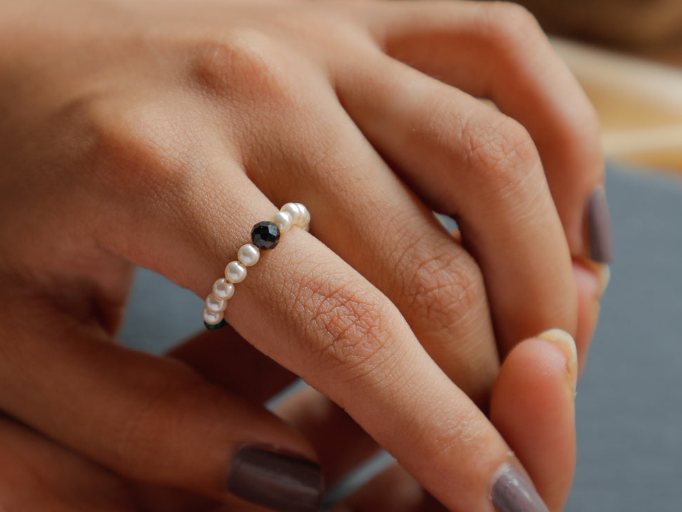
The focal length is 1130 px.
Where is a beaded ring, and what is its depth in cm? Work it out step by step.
Position in the image: (250, 258)
Opposite edges: (203, 321), (298, 203)
Size in pixels = √((298 - 203)² + (321 - 203)²) = 151 px
Physical size ≈ 2.0 cm
Depth = focal length × physical size / size in pixels = 1130 × 2.0 / 151 = 15.0 cm
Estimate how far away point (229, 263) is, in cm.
14.7
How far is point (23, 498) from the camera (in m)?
0.17
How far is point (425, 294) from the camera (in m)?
0.15
